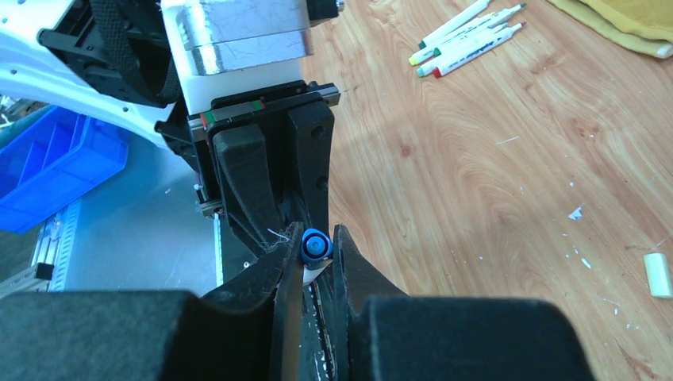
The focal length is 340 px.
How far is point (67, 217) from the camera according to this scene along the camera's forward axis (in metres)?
0.67

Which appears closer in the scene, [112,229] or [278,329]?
[278,329]

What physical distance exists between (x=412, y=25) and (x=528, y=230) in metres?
0.30

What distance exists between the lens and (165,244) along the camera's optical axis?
1.653 feet

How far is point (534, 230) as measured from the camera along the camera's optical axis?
0.954ft

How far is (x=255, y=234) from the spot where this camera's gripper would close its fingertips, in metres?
0.06

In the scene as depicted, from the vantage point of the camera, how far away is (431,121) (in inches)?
14.86

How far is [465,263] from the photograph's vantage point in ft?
1.00

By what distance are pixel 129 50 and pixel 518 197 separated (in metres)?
0.32

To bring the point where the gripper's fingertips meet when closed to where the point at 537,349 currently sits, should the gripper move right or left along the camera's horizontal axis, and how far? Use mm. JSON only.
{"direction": "right", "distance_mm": 24}

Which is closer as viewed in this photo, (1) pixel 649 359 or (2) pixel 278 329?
(2) pixel 278 329

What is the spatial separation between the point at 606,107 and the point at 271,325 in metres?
0.36

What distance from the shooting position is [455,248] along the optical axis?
1.034 ft

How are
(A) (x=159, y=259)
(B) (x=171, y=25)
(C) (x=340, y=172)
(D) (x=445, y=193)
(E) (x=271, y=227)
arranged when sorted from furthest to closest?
1. (A) (x=159, y=259)
2. (C) (x=340, y=172)
3. (D) (x=445, y=193)
4. (E) (x=271, y=227)
5. (B) (x=171, y=25)

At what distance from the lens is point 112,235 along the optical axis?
579 millimetres

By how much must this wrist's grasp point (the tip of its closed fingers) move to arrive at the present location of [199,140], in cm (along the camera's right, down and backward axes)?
(-5.6, -4.2, -1.0)

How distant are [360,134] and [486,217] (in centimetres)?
17.5

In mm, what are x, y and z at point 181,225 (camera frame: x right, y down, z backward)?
(-225, 54, -504)

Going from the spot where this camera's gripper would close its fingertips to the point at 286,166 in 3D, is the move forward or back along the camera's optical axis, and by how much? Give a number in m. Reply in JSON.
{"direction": "forward", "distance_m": 0.035}

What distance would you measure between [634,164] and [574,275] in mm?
104

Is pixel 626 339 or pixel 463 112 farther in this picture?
pixel 463 112

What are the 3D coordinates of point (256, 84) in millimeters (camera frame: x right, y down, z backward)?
(-37, -51, -166)

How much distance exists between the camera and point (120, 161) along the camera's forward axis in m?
0.64

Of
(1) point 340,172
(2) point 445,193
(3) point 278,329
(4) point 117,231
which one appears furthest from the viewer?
(4) point 117,231

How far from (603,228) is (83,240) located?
752 mm

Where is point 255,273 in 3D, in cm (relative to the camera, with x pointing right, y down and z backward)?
(-2.1, 2.3, -9.1)

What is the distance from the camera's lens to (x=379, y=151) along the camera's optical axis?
39.4 cm
